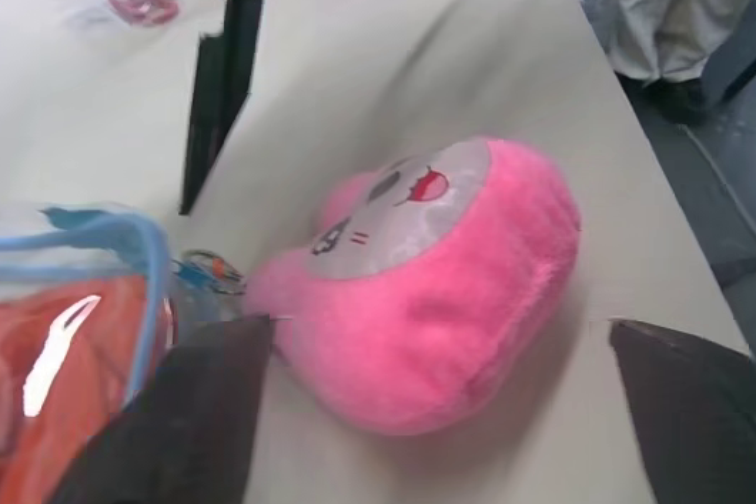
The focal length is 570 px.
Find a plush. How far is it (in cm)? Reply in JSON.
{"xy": [432, 270], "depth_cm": 14.1}
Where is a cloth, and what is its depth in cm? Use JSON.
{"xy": [681, 4], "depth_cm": 99.9}
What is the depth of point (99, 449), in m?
0.06
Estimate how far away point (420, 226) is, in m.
0.15
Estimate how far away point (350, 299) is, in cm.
14.8
